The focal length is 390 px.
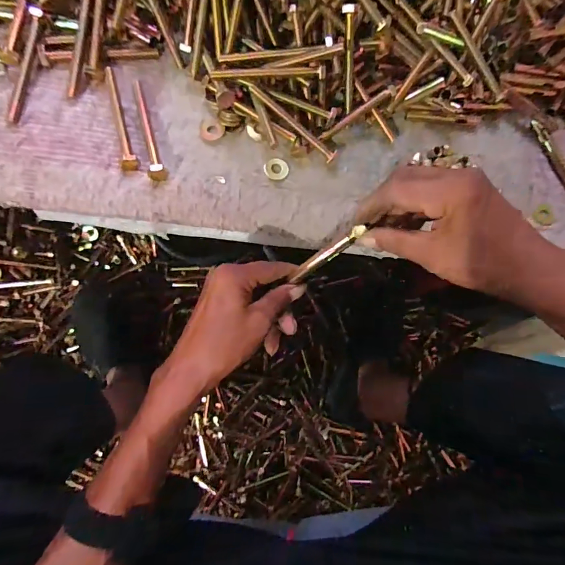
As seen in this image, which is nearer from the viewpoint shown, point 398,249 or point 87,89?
point 398,249

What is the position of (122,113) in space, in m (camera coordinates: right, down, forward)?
(-0.150, -0.159, 0.386)

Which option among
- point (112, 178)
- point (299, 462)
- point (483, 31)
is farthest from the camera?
point (299, 462)

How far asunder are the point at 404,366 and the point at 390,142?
0.47 meters

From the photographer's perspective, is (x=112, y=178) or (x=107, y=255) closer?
(x=112, y=178)

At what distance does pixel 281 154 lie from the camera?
0.40m

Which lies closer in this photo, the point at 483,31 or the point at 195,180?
the point at 195,180

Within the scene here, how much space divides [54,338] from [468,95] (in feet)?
2.46

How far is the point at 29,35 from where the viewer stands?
0.38 meters

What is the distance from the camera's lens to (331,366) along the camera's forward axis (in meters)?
0.72

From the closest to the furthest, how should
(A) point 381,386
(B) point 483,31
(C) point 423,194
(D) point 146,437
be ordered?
1. (C) point 423,194
2. (D) point 146,437
3. (B) point 483,31
4. (A) point 381,386

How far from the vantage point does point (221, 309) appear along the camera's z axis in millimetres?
308

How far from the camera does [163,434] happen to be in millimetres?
288

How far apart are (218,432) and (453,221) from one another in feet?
1.90

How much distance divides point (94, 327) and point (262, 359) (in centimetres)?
32.1

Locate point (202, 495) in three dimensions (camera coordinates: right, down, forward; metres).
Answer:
(-0.143, 0.393, 0.700)

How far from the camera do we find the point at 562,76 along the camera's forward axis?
1.434ft

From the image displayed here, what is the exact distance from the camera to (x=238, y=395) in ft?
2.23

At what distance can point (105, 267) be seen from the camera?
0.76 meters

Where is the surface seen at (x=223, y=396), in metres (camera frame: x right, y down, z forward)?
(-0.101, 0.206, 0.684)

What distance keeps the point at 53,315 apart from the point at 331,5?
0.67m

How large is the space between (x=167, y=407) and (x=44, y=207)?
0.749 feet

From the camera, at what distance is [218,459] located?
2.267 ft
